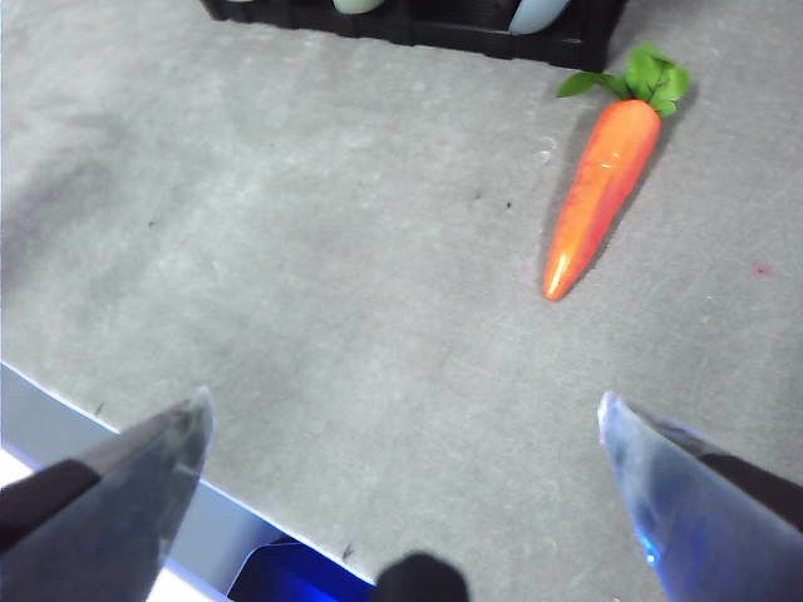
Prompt: What's the approach-axis offset to the carrot from the fingertips? Answer in a sentence.
Response: Looking down the gripper's axis, the fingertips are behind the carrot by 10.0in.

Prompt: which way to nudge the arm for the carrot, left or right
Answer in a sentence.
Response: The side of the gripper that the carrot is on is the right.

Prompt: How big a vertical shift, in the gripper's own frame, aims the gripper at the carrot? Answer in a sentence.
Response: To bring the jaws onto the carrot vertically in the wrist view, the gripper should travel 1.6in up.

